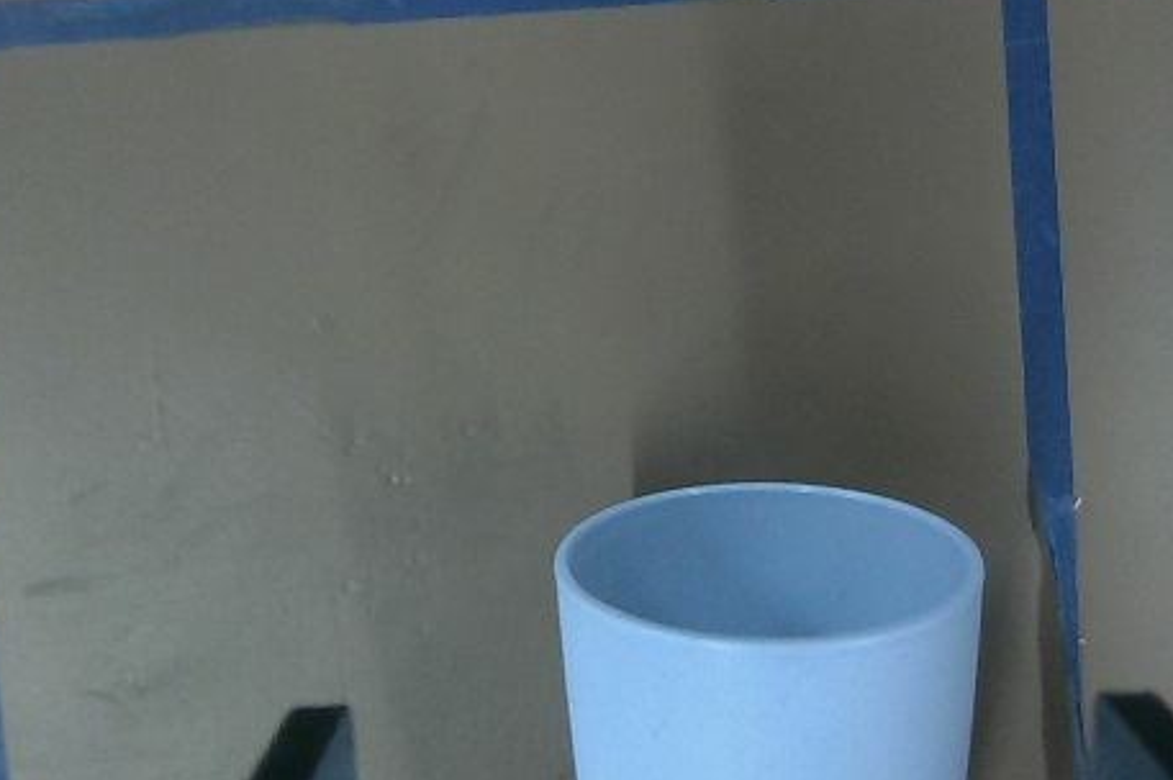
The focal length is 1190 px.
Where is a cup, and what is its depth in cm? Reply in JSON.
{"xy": [714, 581], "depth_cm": 25.7}
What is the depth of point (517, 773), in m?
0.26
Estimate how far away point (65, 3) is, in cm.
24.6
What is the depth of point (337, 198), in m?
0.25
